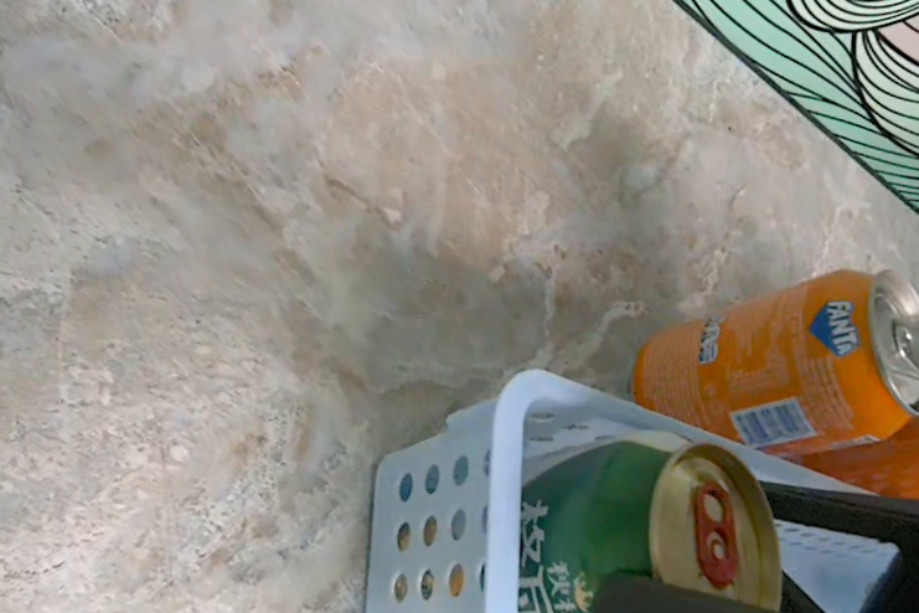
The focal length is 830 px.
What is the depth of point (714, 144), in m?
0.50
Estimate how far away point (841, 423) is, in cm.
32.1
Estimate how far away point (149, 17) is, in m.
0.27
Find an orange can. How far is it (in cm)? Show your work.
Location: (810, 374)
Edge pixels: (760, 298), (812, 451)
Apparent size = √((812 − 760)² + (451 − 298)²) = 162 px
Actual size ≈ 6.1 cm
Depth = focal length × actual size ÷ apparent size = 830 × 6.1 ÷ 162 = 31.3 cm
